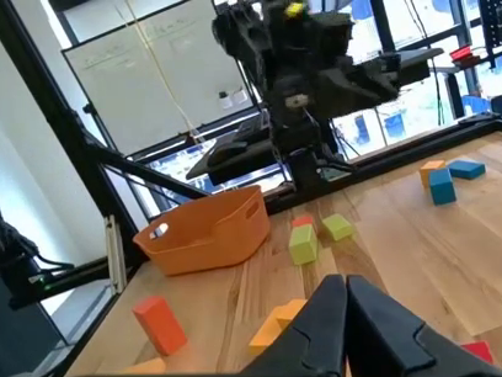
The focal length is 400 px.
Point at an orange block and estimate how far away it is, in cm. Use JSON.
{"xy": [153, 313], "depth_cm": 43.3}
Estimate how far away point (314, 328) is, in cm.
7.4
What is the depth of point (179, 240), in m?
0.738
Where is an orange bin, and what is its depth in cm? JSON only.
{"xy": [217, 235], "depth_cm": 58.5}
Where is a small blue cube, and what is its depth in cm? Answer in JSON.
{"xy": [468, 170], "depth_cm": 59.2}
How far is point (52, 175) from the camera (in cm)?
299.8
